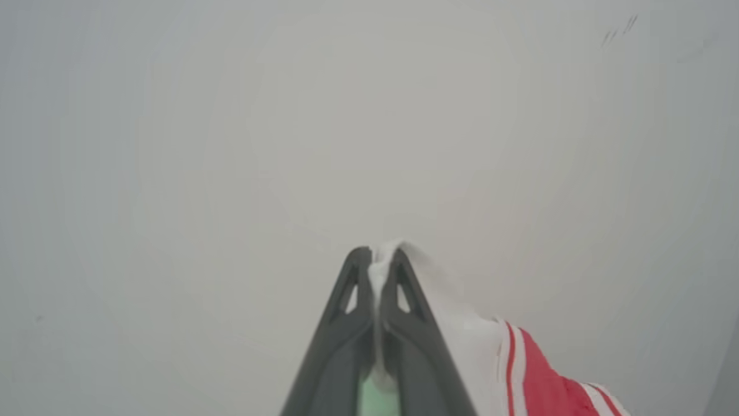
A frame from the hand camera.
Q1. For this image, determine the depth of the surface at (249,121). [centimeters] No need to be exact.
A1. 34 cm.

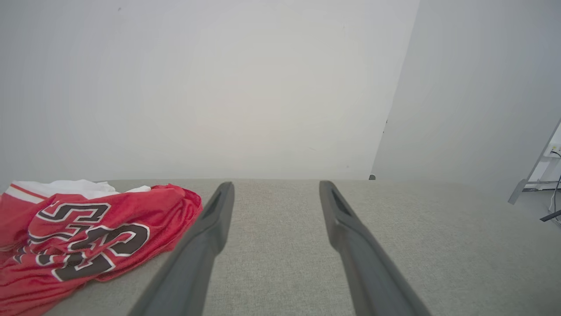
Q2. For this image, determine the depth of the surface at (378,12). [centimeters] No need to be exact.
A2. 56 cm.

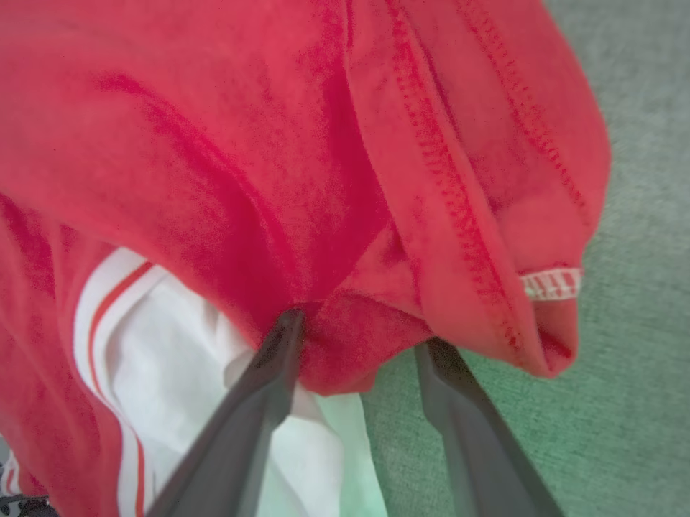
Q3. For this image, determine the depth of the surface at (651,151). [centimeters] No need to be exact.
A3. 9 cm.

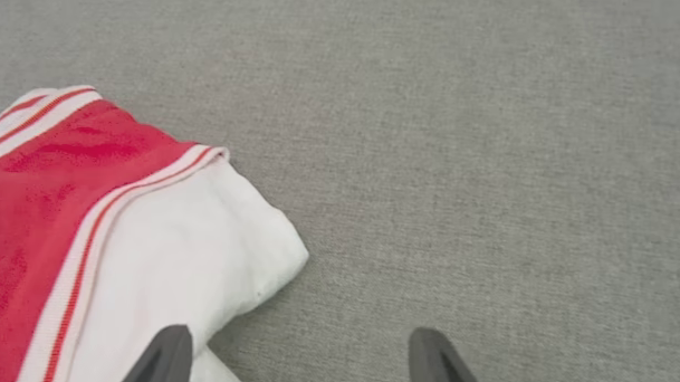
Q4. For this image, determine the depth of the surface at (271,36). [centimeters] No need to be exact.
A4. 30 cm.

